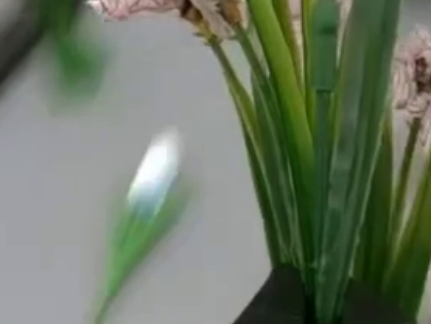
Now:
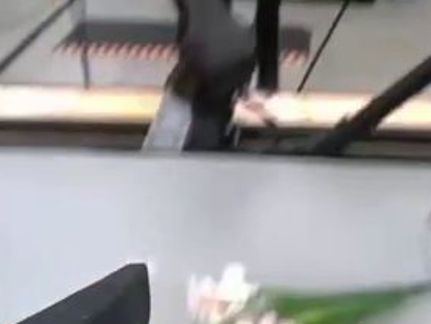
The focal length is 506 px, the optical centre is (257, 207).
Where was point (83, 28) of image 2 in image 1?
out of view
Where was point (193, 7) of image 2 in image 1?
out of view
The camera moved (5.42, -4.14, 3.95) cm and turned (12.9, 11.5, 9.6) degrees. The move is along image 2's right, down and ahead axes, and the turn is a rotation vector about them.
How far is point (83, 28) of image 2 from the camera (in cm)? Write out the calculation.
Match in image 1: out of view, so can't triangulate
Estimated depth: about 315.3 cm
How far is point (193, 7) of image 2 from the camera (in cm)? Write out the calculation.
Match in image 1: out of view, so can't triangulate
Estimated depth: about 51.0 cm
